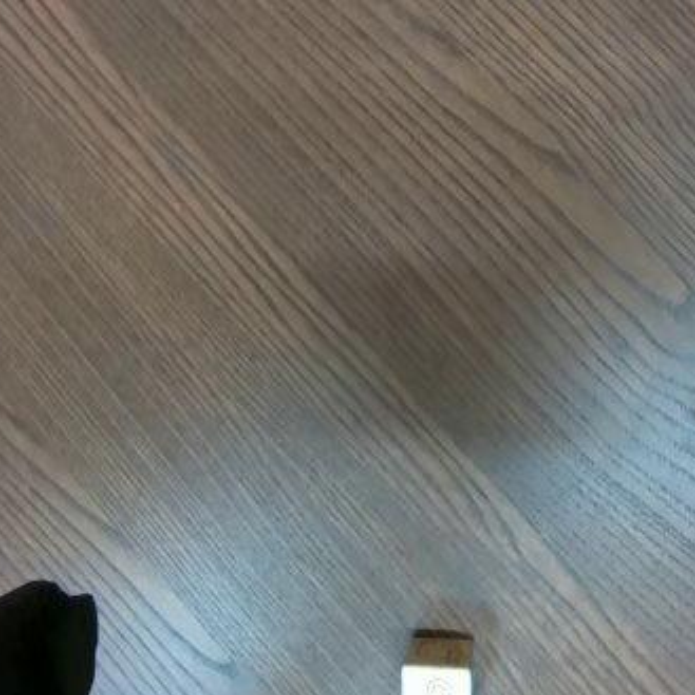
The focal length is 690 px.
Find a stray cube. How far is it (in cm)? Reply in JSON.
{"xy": [436, 672], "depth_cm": 30.1}
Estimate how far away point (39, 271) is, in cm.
34.3
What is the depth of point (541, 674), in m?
0.323
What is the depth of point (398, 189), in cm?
31.2
